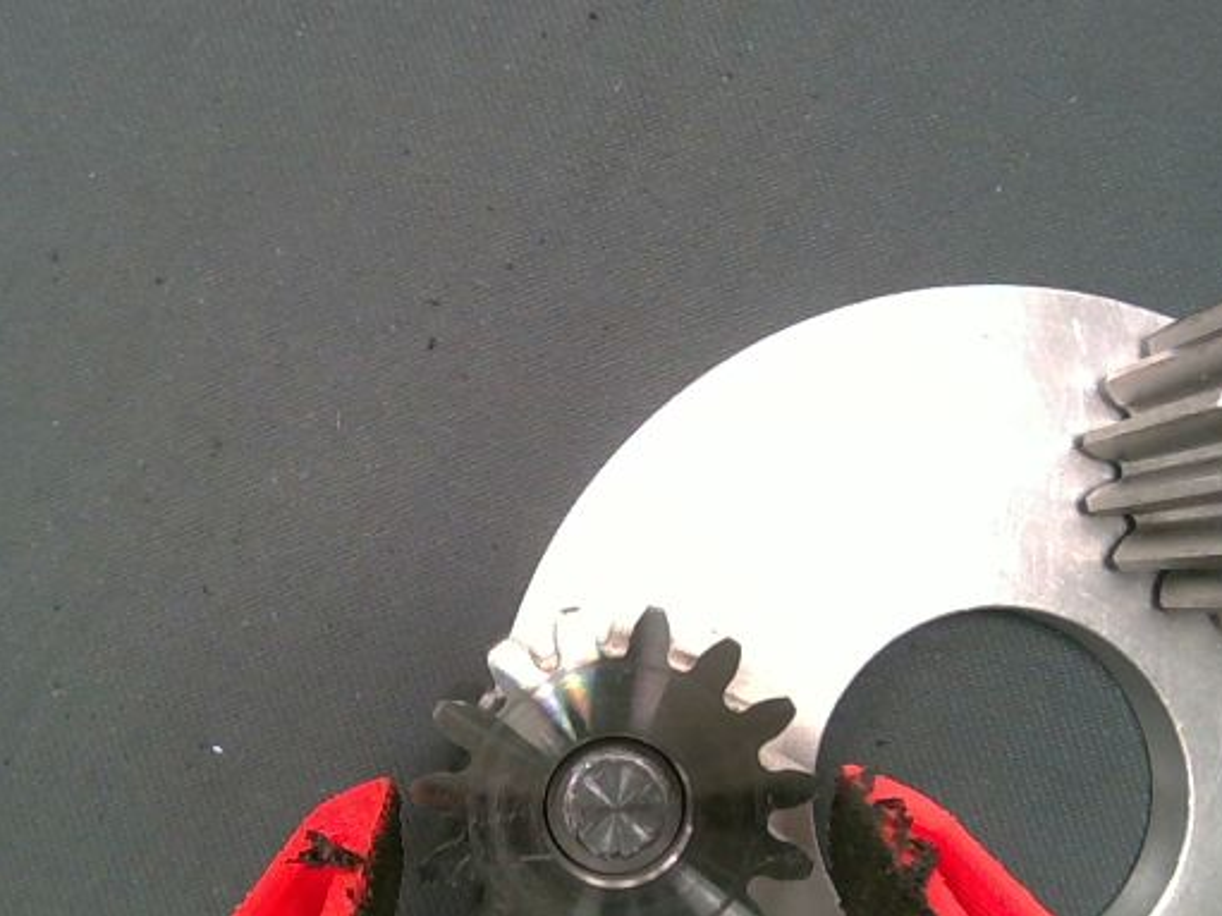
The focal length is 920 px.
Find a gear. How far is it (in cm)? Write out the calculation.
Pixel: (611, 800)
Edge pixels: (478, 900), (775, 699)
Size in the image = sqrt((775 - 478)^2 + (900 - 699)^2) = 359 px
Physical size ≈ 3.7 cm
Distance from the camera = focal length * physical size / size in the image = 920 * 3.7 / 359 = 9.5 cm
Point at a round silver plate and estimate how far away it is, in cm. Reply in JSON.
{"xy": [871, 477], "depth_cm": 12.0}
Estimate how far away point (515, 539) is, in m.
0.13
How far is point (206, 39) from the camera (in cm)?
12.9
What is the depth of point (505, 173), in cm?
12.9
